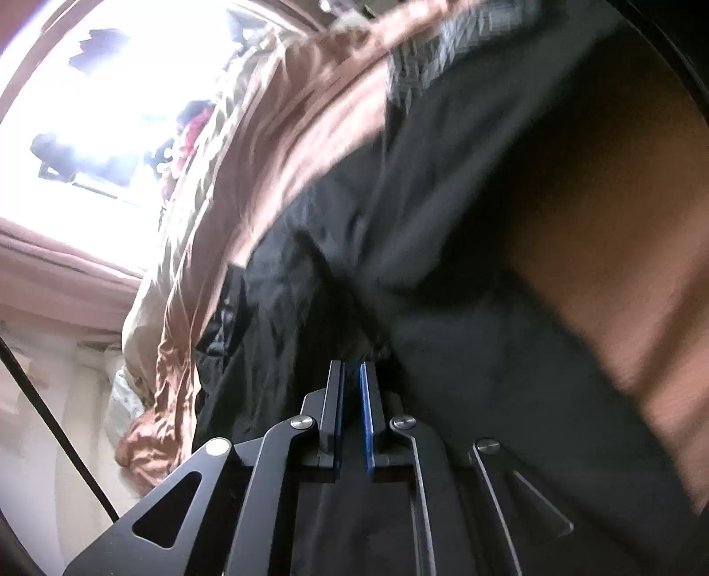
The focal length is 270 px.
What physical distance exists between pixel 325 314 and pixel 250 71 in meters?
0.927

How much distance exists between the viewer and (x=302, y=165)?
1.180 feet

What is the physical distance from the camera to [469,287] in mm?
124

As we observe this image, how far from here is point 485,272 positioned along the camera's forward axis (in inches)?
4.76

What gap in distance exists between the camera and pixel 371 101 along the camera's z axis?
256 millimetres

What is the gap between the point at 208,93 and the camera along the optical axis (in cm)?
107.0

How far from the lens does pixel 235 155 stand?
560mm

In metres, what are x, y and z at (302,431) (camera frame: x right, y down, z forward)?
(-0.013, 0.039, 0.074)

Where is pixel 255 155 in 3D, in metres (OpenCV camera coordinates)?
(-0.210, -0.322, 0.542)

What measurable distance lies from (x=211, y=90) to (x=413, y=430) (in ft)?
5.643

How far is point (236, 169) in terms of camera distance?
1.868ft

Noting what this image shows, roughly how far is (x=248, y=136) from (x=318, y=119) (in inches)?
10.52

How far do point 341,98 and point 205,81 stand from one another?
4.693ft

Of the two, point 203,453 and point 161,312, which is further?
point 161,312

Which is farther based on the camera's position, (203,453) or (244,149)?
(244,149)

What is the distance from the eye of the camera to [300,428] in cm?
7.5

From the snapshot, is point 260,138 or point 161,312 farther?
point 161,312

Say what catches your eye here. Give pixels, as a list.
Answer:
- black garment [443,275]
- bright window [111,97]
- pink curtain [53,275]
